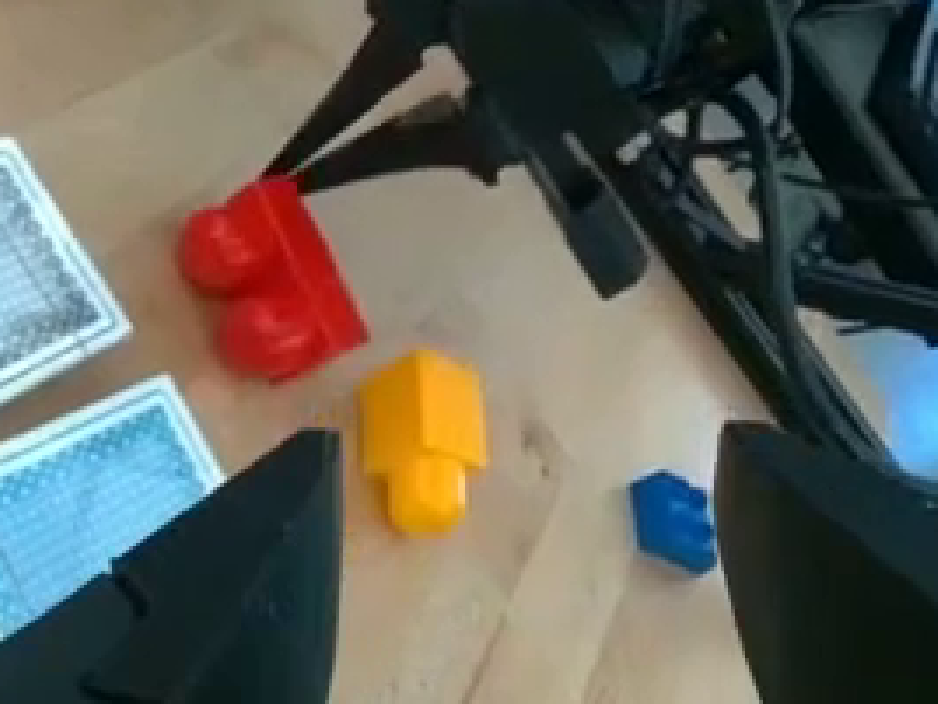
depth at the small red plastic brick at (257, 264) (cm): 36
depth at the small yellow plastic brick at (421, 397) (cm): 39
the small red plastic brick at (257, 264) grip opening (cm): 4
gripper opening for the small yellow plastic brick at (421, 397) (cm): 4
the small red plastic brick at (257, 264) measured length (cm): 6
